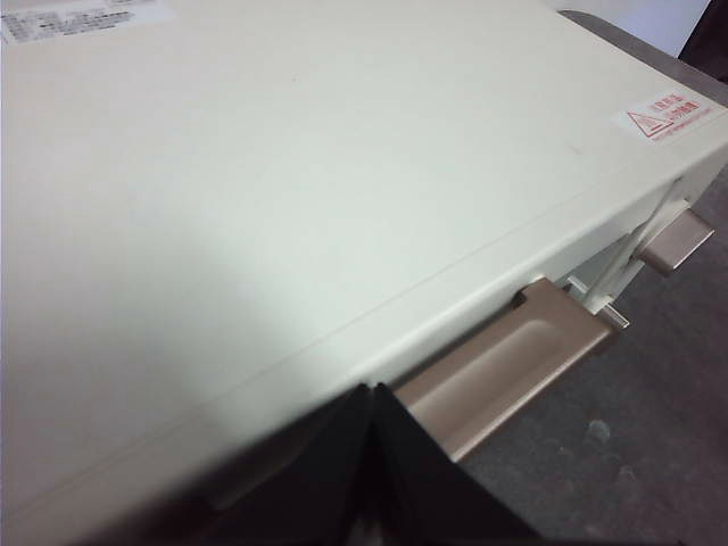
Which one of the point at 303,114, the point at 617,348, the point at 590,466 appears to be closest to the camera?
the point at 303,114

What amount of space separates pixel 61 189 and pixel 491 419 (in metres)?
0.134

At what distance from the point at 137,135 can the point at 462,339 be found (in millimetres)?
122

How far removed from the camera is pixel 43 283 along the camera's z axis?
12.7 centimetres

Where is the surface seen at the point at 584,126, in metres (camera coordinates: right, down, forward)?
(0.083, -0.058, 0.205)

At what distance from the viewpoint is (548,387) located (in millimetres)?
141

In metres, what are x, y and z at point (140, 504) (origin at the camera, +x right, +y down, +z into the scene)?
(-0.044, 0.044, 0.099)

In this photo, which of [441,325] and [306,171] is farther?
[306,171]

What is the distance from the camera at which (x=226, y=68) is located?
0.204 m

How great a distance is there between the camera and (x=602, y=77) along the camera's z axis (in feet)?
0.770

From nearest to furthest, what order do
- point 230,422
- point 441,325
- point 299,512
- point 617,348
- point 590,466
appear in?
point 299,512 → point 230,422 → point 441,325 → point 590,466 → point 617,348

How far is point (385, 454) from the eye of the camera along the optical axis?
9.1 centimetres

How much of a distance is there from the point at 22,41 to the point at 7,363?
15.4cm

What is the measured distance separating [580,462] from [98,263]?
1.024 feet

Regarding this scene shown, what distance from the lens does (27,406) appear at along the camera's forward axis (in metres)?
0.107

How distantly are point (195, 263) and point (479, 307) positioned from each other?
7.8 cm

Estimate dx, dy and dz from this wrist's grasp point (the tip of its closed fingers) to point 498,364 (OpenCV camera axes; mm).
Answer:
(33, -5, 18)

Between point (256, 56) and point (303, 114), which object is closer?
point (303, 114)

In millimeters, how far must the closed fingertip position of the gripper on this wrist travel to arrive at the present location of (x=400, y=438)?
32

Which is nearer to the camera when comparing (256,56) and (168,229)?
(168,229)

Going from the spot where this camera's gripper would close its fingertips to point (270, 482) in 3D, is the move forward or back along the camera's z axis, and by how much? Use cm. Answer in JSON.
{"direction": "back", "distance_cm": 4.2}

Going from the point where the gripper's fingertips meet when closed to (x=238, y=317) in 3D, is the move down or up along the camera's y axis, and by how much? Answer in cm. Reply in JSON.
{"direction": "up", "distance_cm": 1.9}

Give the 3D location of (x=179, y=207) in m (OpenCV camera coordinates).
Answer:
(-0.055, -0.019, 0.148)

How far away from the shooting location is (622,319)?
29.7cm

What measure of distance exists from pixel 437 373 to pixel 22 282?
0.106 meters

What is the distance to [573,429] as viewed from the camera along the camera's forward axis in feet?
1.142

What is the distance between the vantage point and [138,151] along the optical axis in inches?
6.37
